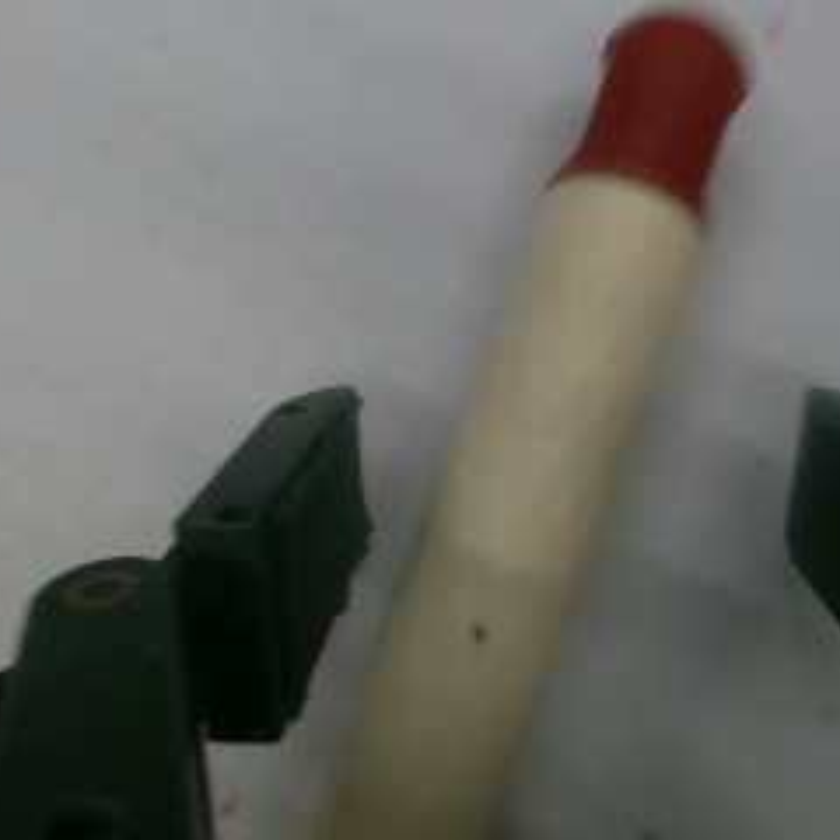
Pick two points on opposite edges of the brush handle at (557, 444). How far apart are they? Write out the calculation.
True size ≈ 2.2 cm
Endpoints: (471, 413), (622, 468)
Size in pixels = √((622 − 471)² + (468 − 413)²) = 161 px
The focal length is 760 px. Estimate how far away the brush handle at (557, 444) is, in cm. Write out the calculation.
Depth = focal length × true size ÷ size in pixels = 760 × 2.2 ÷ 161 = 10.4 cm
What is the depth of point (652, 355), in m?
0.10
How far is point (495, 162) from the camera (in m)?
0.12
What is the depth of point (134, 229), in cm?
11.9
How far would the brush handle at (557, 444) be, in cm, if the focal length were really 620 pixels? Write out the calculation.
Depth = focal length × true size ÷ size in pixels = 620 × 2.2 ÷ 161 = 8.5 cm
